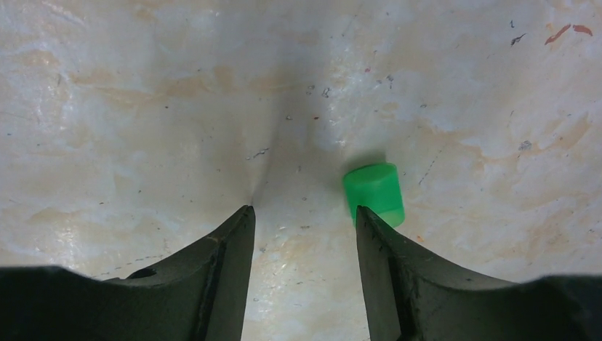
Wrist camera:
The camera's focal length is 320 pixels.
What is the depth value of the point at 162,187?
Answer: roughly 5.6 inches
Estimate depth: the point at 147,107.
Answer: roughly 4.9 inches
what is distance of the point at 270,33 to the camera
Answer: roughly 4.7 inches
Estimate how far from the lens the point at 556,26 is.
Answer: roughly 5.3 inches
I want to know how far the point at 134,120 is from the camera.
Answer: roughly 5.0 inches
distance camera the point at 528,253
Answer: roughly 8.1 inches
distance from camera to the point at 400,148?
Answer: roughly 6.0 inches
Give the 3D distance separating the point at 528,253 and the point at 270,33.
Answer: roughly 8.5 inches
